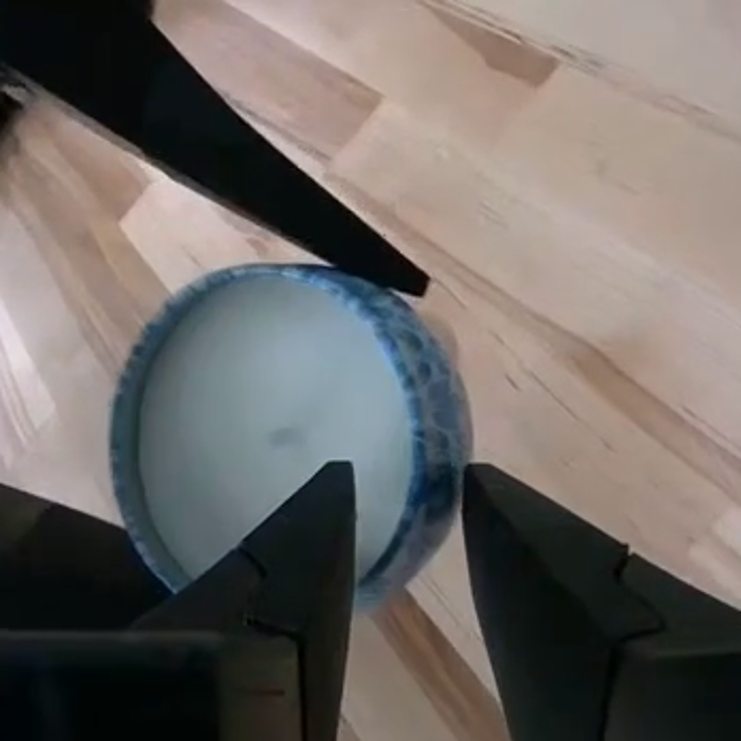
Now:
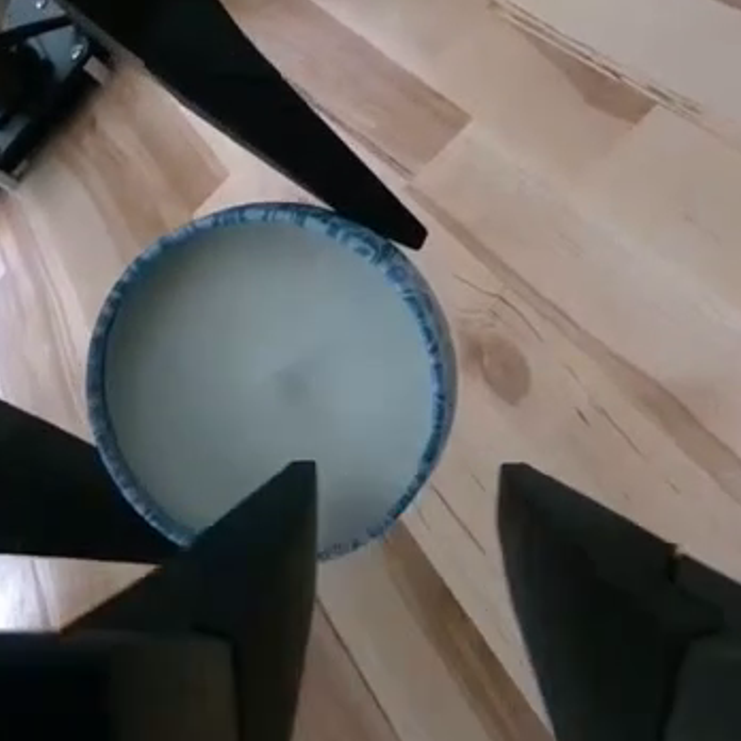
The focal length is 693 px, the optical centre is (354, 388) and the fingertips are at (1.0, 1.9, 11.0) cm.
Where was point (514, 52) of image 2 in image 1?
[418, 26]
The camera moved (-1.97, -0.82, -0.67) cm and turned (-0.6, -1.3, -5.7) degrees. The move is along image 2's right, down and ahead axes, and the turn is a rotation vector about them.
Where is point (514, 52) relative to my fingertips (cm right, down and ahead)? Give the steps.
Match in image 1: (418, 26)
Lens distortion: small
Without the rotation = (418, 26) rotated by (0.6, 1.3, 5.7) degrees = (471, 25)
Parallax in x = 471 - 514 = -43 px
Pixels from centre = 471 - 354 = 117 px
Depth = (focal length * move right - pixels from centre * move ahead) / parallax = (693 * (-1.97) - 117 * (-0.67)) / (-43) = (-1365.21 - (-78.39)) / (-43) = -1286.82 / (-43) = 29.9 cm
Right of the camera ~ 7.0 cm
Down from the camera ~ -14.7 cm
From the fingertips = (right, down, depth) - fingertips = (7.0, -14.7, 29.9) - (1.0, 1.9, 11.0) = (6.0, -16.6, 18.9) cm
Is that point where the fingertips would close? no
